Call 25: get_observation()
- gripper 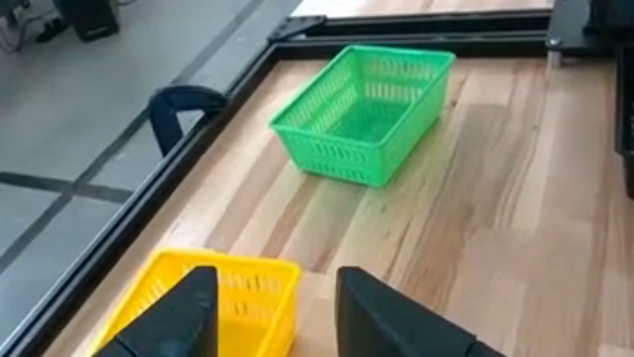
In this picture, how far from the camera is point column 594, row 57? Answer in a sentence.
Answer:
The camera depth at point column 594, row 57 is 608 millimetres.
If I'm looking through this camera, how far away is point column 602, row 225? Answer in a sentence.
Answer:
Point column 602, row 225 has a depth from the camera of 444 millimetres.
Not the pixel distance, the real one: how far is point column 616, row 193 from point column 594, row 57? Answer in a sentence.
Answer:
The straight-line distance between point column 616, row 193 and point column 594, row 57 is 194 millimetres.
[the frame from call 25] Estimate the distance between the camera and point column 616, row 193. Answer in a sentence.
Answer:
Seen from the camera, point column 616, row 193 lies at a depth of 468 millimetres.
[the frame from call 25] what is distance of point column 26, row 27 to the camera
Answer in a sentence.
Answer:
Along the camera's viewing axis, point column 26, row 27 is 3832 millimetres out.
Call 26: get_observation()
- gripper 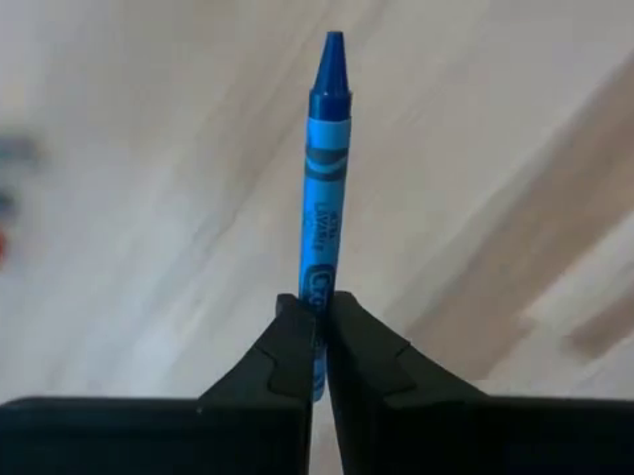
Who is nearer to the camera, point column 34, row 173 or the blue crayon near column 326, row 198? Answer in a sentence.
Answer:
Out of point column 34, row 173 and the blue crayon near column 326, row 198, closest to the camera is the blue crayon near column 326, row 198.
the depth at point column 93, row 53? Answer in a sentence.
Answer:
Point column 93, row 53 has a depth from the camera of 114 millimetres.
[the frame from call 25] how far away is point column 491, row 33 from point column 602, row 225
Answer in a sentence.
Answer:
distance from point column 602, row 225 to point column 491, row 33 is roughly 292 millimetres
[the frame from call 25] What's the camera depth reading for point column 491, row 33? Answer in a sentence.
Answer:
Point column 491, row 33 has a depth from the camera of 666 millimetres.
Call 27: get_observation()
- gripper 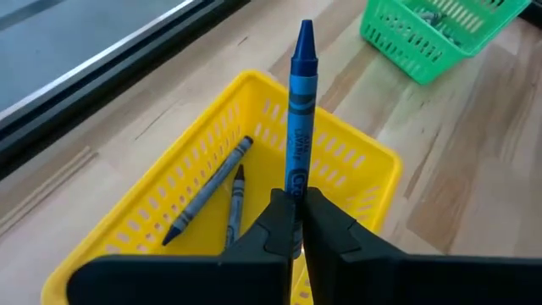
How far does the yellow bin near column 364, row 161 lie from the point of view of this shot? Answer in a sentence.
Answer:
The z-distance from the camera to the yellow bin near column 364, row 161 is 172 millimetres.
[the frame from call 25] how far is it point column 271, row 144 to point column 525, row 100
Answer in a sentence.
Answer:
Measured point to point, point column 271, row 144 and point column 525, row 100 are 243 millimetres apart.
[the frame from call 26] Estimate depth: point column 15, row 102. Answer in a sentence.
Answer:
Point column 15, row 102 has a depth from the camera of 116 millimetres.
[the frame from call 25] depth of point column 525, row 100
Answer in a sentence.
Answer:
Judging by eye, point column 525, row 100 is 584 millimetres from the camera.
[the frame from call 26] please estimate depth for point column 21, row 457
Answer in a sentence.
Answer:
The camera sees point column 21, row 457 at a depth of 33 millimetres.
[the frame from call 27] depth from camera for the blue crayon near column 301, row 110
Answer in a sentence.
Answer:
The z-distance from the camera to the blue crayon near column 301, row 110 is 84 millimetres.
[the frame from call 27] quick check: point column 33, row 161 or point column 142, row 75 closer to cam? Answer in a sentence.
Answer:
Of point column 33, row 161 and point column 142, row 75, nearest the camera position is point column 33, row 161.
